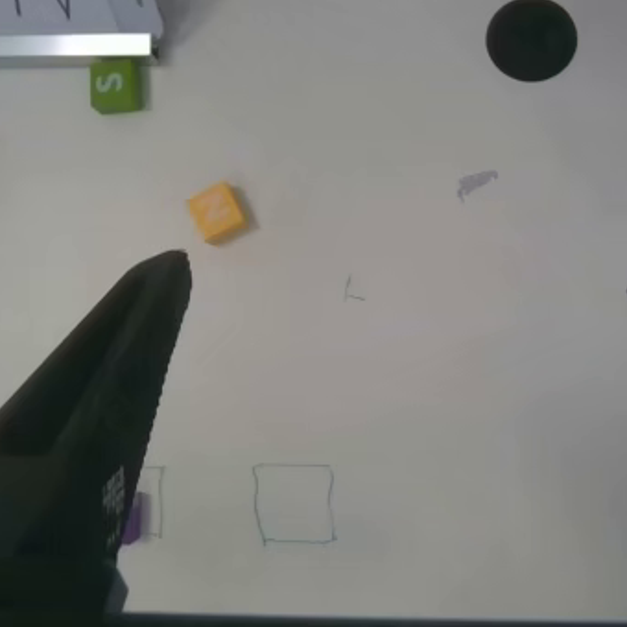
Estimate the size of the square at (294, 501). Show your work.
Actual size: about 4.8 cm
Edge pixels: (293, 466), (296, 543)
Apparent size = sqrt((296 - 293)^2 + (543 - 466)^2) = 77 px
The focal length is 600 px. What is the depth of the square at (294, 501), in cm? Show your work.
Distance from the camera = focal length * actual size / apparent size = 600 * 4.8 / 77 = 37.4 cm
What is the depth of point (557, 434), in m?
0.368
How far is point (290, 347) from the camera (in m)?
0.384
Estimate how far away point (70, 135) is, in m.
0.407
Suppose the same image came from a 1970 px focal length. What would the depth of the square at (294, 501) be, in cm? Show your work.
Distance from the camera = focal length * actual size / apparent size = 1970 * 4.8 / 77 = 122.8 cm
